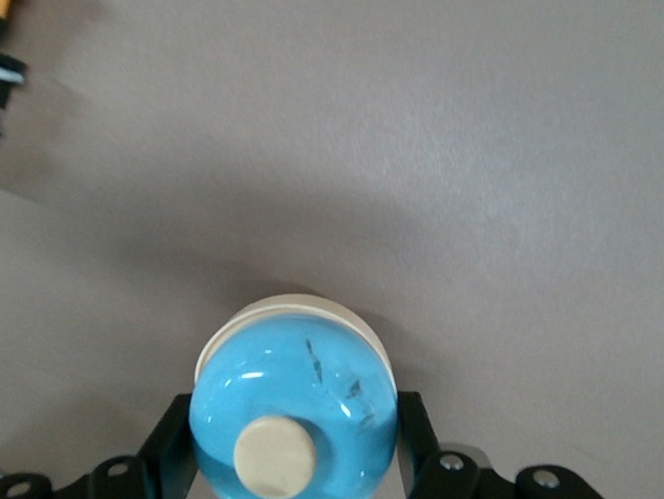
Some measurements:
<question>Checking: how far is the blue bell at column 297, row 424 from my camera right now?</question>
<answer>Somewhere near 12.1 centimeters.</answer>
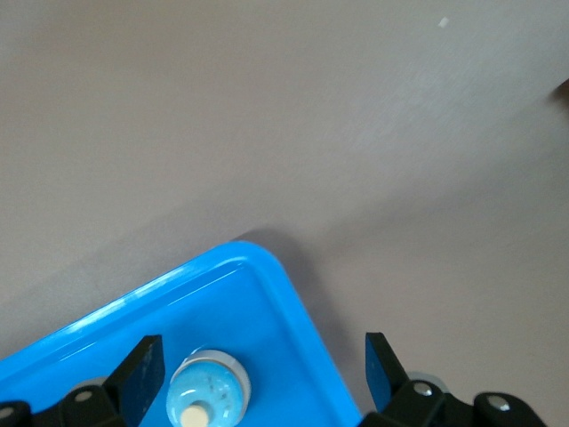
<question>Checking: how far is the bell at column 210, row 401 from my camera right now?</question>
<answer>Somewhere near 25.3 centimeters.</answer>
